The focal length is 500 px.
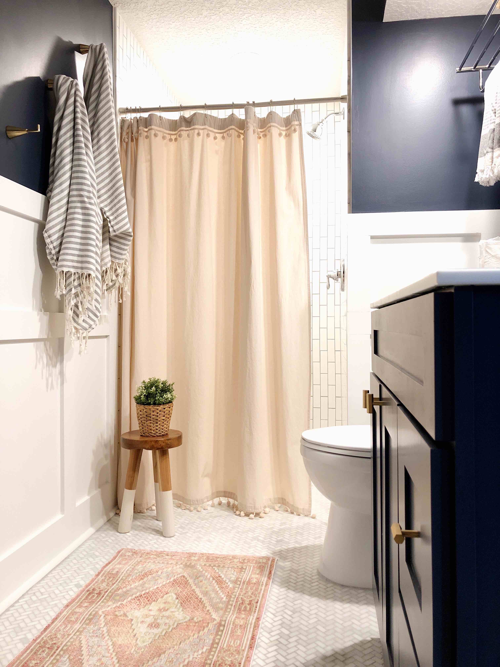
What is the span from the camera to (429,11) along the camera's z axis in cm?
201

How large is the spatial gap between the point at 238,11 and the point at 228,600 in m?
2.45

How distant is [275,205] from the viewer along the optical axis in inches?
87.2

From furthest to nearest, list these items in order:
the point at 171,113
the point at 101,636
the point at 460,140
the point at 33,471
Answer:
1. the point at 171,113
2. the point at 460,140
3. the point at 33,471
4. the point at 101,636

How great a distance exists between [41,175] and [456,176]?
5.26 feet

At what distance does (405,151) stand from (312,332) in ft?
4.36

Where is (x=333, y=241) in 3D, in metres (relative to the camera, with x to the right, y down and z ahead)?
(0.52, -0.58, 3.11)

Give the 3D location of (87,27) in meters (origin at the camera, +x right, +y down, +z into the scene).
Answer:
(-0.66, -1.25, 2.02)

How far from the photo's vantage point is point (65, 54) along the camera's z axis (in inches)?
73.2

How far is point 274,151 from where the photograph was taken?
2.21 meters

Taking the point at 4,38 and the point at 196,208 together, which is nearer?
the point at 4,38

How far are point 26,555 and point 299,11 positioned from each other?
2.51 m

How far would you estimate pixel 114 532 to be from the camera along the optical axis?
6.71ft

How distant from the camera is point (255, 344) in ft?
7.14

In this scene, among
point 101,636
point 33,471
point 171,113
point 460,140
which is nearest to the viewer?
point 101,636

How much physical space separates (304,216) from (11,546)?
1694 mm

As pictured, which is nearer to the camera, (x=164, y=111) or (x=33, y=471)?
(x=33, y=471)

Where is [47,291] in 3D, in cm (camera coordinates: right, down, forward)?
(-72, -15, 176)

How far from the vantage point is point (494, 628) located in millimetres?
457

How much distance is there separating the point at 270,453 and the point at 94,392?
83cm

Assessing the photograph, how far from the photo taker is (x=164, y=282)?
2.29 meters

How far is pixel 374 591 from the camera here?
1.23 metres

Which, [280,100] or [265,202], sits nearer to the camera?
[265,202]
